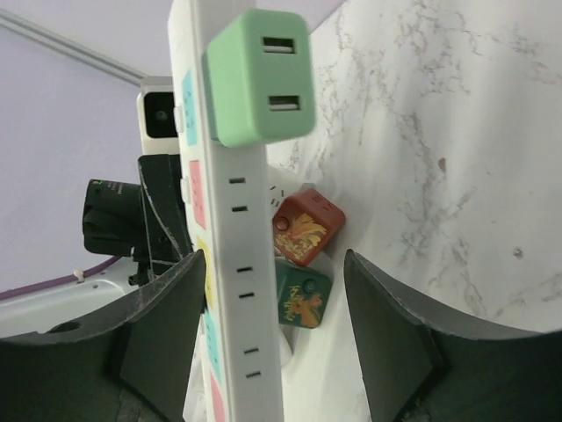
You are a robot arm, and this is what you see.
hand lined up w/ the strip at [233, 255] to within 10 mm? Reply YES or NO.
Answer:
NO
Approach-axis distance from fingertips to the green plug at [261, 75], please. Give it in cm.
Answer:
2.3 cm
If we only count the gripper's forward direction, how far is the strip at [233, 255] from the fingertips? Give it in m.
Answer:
0.006 m
